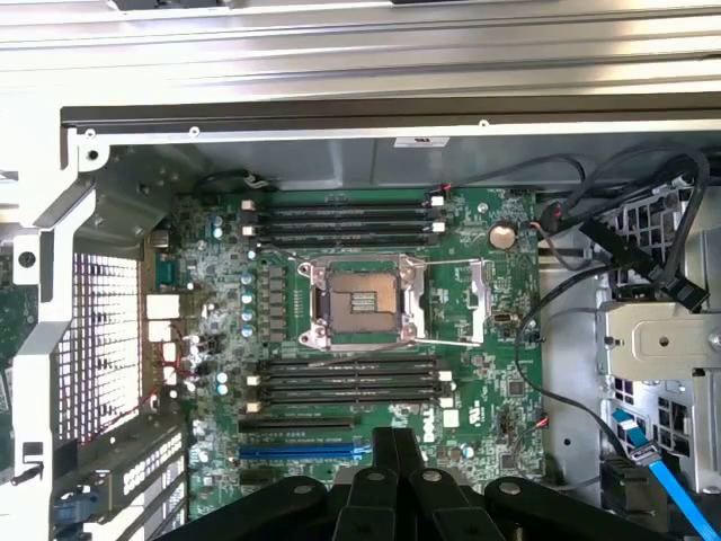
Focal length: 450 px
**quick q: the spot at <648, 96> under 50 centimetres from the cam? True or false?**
True.

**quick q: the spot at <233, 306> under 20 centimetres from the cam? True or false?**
False.

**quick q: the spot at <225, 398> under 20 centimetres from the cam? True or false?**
False.

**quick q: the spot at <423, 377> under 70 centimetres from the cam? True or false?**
True.

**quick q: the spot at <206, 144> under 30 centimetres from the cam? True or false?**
True.

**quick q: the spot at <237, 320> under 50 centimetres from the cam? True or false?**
True.

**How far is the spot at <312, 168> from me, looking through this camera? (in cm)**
That's 30.3 centimetres.

